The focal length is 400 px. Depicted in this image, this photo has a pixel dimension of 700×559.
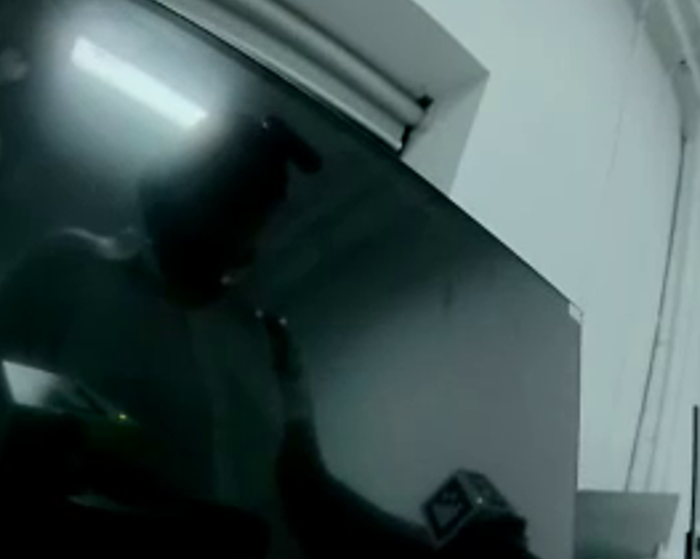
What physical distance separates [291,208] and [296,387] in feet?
0.220

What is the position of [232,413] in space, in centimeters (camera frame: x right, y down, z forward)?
(-4.0, 4.1, 13.3)

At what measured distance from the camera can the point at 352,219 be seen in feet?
0.594

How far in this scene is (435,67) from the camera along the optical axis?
0.838m

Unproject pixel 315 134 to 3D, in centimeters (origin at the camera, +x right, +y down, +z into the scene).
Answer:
(-1.6, -6.0, 18.1)

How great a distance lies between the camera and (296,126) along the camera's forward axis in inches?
6.95

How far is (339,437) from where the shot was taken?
147mm

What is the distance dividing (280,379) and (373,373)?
39mm

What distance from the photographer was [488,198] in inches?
30.08

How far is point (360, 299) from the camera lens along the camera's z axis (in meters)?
0.172

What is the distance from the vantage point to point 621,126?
111.6cm

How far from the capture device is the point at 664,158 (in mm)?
1321

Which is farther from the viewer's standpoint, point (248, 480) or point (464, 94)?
point (464, 94)

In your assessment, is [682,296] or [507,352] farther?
[682,296]

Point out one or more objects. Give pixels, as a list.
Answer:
- screen (131, 344)

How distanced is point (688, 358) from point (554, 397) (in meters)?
1.448

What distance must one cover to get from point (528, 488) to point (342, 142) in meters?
0.205

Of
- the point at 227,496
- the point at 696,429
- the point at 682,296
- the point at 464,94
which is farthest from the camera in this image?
the point at 682,296
